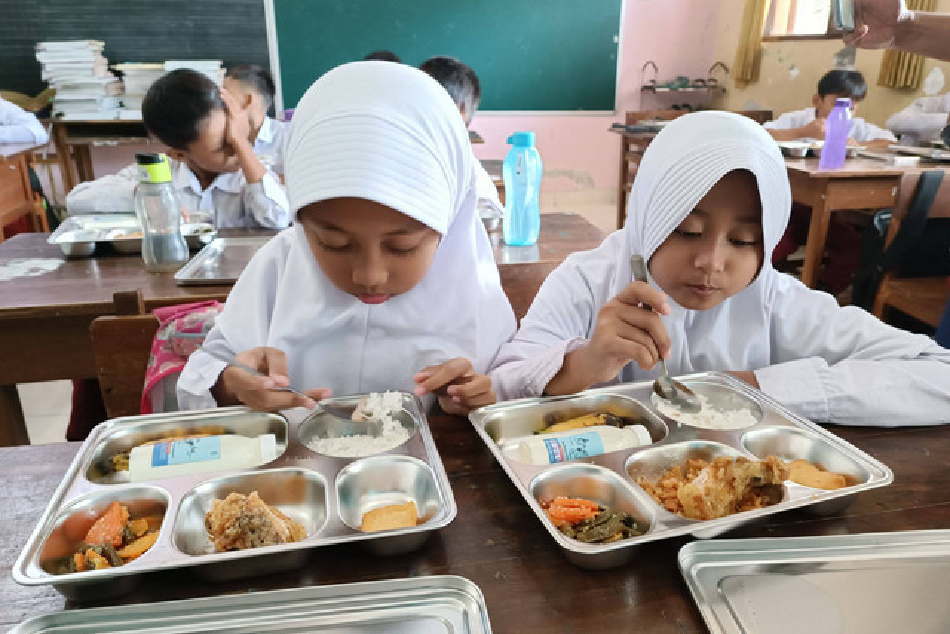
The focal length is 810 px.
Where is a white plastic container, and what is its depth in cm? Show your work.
Position in the image: (201, 456)
Edge pixels: (129, 463), (276, 446)
Span in the image = sqrt((276 - 129)**2 + (463 - 446)**2) = 148 px
Real span ~ 10.8 cm
Depth = focal length * real span / span in the image = 810 * 10.8 / 148 = 59.1 cm
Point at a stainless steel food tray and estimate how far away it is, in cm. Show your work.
Position in the image: (275, 483)
Edge pixels: (37, 524), (444, 471)
Span in the image = sqrt((444 - 37)**2 + (524 - 471)**2) = 410 px
Real span ~ 28.9 cm
Depth = focal length * real span / span in the image = 810 * 28.9 / 410 = 57.1 cm
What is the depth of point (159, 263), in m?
1.129
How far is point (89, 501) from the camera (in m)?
0.547
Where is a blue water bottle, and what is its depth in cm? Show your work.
Position in the image: (521, 190)
Edge pixels: (520, 245), (523, 132)
Span in the image = sqrt((523 - 520)**2 + (245 - 132)**2) = 113 px
Real span ~ 18.1 cm
Depth = focal length * real span / span in the image = 810 * 18.1 / 113 = 129.7 cm
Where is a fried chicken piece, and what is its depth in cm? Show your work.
Position in the image: (729, 486)
Edge pixels: (682, 504), (785, 466)
Span in the image = sqrt((785 - 682)**2 + (504 - 466)**2) = 110 px
Real span ~ 7.4 cm
Depth = focal length * real span / span in the image = 810 * 7.4 / 110 = 54.5 cm
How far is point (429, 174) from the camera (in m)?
0.630
